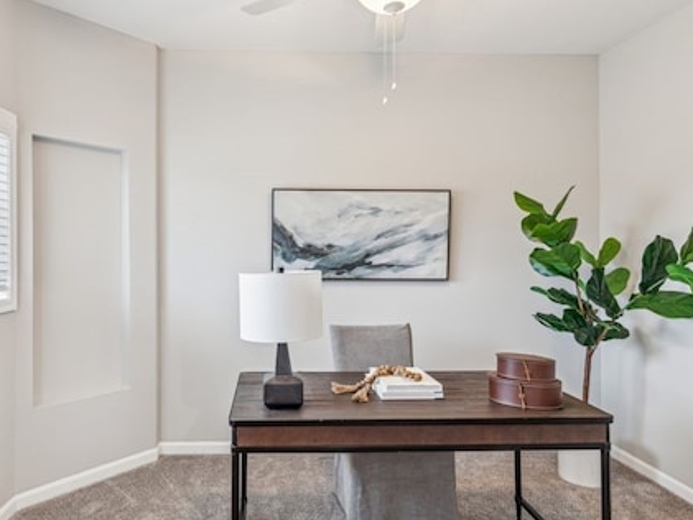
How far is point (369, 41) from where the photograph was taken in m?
3.26

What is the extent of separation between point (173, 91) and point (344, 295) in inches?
74.7

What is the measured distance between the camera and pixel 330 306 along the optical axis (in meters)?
3.37

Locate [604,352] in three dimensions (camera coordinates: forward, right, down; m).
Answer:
(3.65, 1.83, 0.68)

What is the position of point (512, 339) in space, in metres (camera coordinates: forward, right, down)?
(3.59, 1.18, 0.59)

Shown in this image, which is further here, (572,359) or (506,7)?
(572,359)

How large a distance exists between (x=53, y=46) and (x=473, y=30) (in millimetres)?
2613

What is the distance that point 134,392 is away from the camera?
290 cm

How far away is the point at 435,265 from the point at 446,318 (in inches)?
15.8

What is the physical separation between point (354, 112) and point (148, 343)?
7.17 ft

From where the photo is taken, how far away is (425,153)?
11.5 ft

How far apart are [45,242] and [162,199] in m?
0.82

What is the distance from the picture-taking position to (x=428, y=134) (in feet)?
11.5

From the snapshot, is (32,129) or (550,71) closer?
(32,129)

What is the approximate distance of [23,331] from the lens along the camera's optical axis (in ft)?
7.74

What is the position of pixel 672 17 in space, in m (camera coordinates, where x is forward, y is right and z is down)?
(3.17, 1.94, -1.47)

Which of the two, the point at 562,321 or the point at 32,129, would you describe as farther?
the point at 562,321

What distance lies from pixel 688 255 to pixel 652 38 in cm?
149

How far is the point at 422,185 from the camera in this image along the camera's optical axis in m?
3.49

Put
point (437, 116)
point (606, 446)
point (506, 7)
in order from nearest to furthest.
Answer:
point (606, 446) → point (506, 7) → point (437, 116)

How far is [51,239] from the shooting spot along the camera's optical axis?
258 cm

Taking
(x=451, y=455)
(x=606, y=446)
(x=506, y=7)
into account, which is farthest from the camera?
(x=506, y=7)

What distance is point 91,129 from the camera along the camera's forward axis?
8.81 feet
